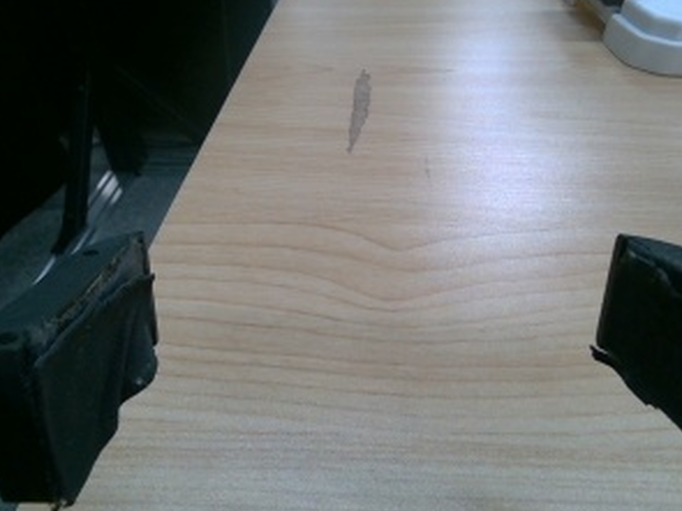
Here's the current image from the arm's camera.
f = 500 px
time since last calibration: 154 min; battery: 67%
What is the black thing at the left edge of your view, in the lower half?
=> One of my gripper fingers
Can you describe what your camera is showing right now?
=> I see a light wood-grain tabletop with a worn mark on it, my two black gripper fingers at the sides, and part of a white object in the top right corner.
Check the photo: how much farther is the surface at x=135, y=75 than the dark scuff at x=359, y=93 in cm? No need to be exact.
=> 88
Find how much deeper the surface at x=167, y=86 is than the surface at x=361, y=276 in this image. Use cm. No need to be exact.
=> 104
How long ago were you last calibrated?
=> I was last calibrated 154 minutes ago.
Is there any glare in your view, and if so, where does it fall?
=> Yes, on the upper right of the surface
